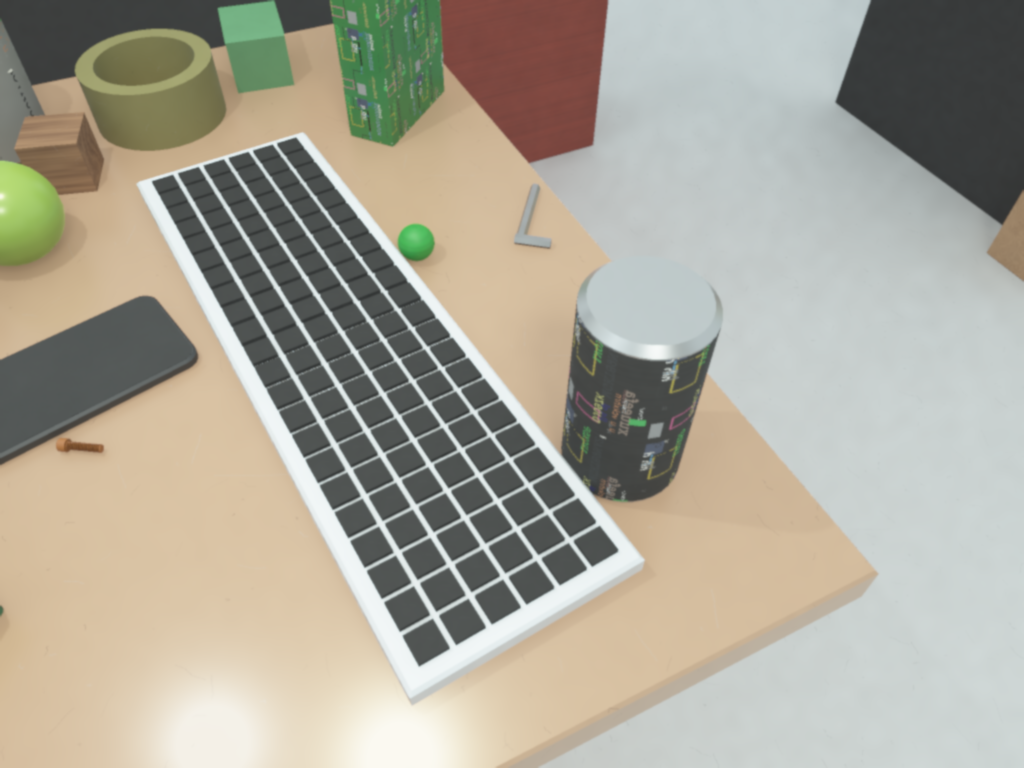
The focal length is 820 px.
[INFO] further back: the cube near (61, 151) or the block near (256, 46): the block
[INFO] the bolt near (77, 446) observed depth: 0.452 meters
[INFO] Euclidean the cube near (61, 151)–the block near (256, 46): 0.184 meters
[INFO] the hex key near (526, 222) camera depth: 0.583 meters
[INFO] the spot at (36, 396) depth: 0.471 meters
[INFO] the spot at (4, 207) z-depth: 0.511 meters
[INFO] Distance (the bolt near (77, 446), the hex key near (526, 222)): 0.319 meters
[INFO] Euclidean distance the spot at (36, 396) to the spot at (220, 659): 0.204 meters
